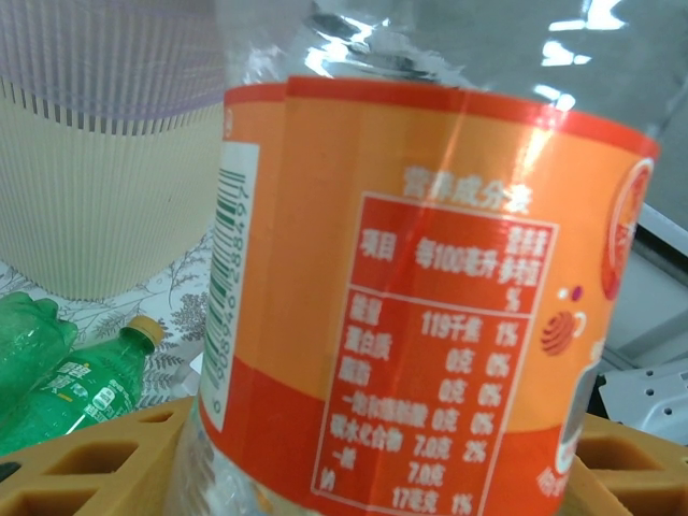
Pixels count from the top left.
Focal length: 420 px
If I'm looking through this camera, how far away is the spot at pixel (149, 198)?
12.3 inches

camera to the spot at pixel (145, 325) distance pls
13.7 inches

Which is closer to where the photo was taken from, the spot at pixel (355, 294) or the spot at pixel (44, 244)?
the spot at pixel (355, 294)

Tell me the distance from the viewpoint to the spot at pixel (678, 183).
23.1 inches

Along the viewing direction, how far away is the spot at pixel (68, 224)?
12.0 inches

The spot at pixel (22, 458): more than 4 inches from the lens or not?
no

